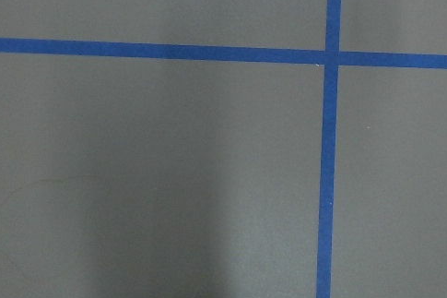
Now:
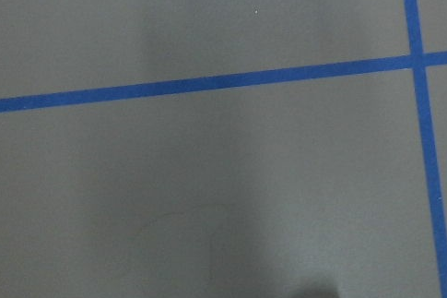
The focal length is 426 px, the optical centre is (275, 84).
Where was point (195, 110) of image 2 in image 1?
[90, 74]
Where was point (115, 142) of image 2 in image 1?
[0, 95]
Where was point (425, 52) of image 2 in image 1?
[340, 49]
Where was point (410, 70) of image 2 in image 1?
[322, 66]
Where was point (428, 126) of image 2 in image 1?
[330, 127]
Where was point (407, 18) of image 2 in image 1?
[328, 12]
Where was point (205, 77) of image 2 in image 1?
[106, 42]
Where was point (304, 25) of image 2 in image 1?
[219, 2]
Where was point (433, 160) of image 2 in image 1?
[330, 162]
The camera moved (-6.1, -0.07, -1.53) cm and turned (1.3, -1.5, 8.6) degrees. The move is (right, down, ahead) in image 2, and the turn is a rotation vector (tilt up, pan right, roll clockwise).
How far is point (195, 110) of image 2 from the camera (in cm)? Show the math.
In image 1: (90, 74)
Lens distortion: small
Corrected for the turn = (90, 74) rotated by (-1.3, 1.5, -8.6) degrees = (104, 110)
Parallax in x = 104 - 195 = -91 px
Pixels from centre = 104 - 275 = -171 px
Depth = (focal length · move right - pixels from centre · move ahead) / parallax = (426 · (-6.1) - (-171) · (-1.53)) / (-91) = (-2598.6 - 261.63) / (-91) = -2860.23 / (-91) = 31.4 cm
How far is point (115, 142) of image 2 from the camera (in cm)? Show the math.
In image 1: (0, 95)
Lens distortion: small
Corrected for the turn = (0, 95) rotated by (-1.3, 1.5, -8.6) degrees = (20, 144)
Parallax in x = 20 - 115 = -95 px
Pixels from centre = 20 - 275 = -255 px
Depth = (focal length · move right - pixels from centre · move ahead) / parallax = (426 · (-6.1) - (-255) · (-1.53)) / (-95) = (-2598.6 - 390.15) / (-95) = -2988.75 / (-95) = 31.5 cm
